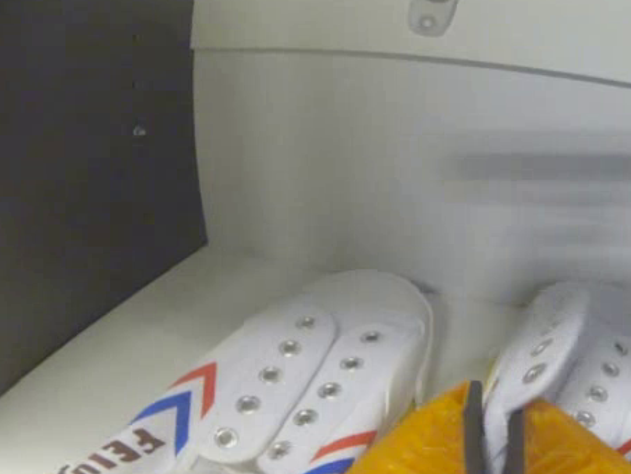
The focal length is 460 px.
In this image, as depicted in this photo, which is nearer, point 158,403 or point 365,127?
point 158,403

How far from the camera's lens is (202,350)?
0.794 feet

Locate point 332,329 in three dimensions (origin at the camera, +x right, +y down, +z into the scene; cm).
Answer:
(0.6, 4.7, 20.2)

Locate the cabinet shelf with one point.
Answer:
[78, 372]

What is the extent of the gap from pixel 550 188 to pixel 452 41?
0.335 feet

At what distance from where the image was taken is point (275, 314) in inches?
8.43

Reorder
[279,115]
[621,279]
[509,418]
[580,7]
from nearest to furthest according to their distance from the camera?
[509,418]
[580,7]
[621,279]
[279,115]

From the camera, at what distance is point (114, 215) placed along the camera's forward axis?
26.6cm

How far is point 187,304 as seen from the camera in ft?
0.928

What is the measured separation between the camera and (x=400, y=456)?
0.104m

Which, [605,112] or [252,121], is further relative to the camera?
[252,121]

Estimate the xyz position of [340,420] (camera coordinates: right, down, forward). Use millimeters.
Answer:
(4, 73, 150)

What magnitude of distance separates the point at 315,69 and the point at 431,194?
0.105 m

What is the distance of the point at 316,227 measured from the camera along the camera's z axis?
11.59 inches

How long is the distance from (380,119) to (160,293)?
190mm

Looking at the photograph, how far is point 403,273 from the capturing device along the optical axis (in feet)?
0.916

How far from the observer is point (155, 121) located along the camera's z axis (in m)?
0.277

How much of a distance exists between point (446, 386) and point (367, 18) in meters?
0.217
